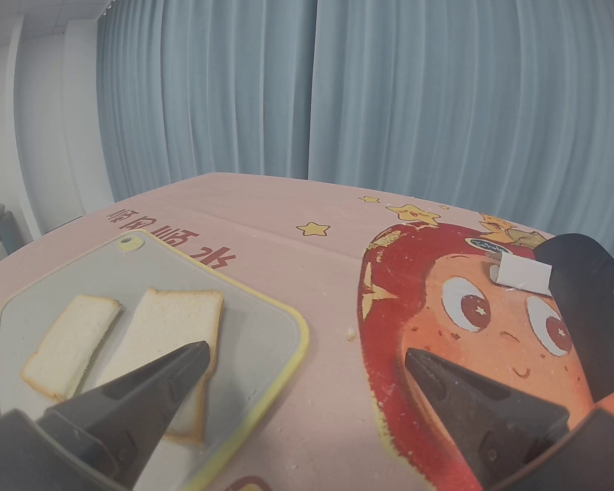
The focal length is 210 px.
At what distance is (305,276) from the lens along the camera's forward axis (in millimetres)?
161

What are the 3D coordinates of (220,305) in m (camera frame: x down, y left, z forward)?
(0.035, 0.051, 0.116)

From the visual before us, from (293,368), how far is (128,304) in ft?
0.40

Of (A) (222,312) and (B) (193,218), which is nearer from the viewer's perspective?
(A) (222,312)

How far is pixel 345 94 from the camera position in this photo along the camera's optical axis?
0.75m

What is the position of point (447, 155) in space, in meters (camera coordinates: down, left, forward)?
(-0.347, -0.535, 0.677)

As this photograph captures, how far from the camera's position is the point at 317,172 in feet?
3.01

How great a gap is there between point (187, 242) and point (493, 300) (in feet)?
0.94

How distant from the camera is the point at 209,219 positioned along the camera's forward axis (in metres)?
0.25

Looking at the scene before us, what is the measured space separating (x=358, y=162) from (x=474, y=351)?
33.87 inches

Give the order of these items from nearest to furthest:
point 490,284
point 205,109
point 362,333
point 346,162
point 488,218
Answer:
point 362,333 → point 490,284 → point 488,218 → point 346,162 → point 205,109

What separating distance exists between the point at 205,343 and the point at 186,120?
1573mm

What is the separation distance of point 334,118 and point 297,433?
96.3 cm

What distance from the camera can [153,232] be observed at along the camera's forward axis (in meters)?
0.22

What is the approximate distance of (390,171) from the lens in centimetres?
82.1

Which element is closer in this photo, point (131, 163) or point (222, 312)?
point (222, 312)

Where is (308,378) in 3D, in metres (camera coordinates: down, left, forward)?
(0.064, 0.000, 0.091)

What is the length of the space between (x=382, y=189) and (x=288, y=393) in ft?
3.00

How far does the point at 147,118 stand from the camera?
4.271ft

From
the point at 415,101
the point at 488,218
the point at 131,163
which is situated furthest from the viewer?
the point at 131,163

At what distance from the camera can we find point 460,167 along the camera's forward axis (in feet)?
2.20

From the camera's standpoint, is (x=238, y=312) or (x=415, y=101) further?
(x=415, y=101)

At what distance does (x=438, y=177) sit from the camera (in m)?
0.73
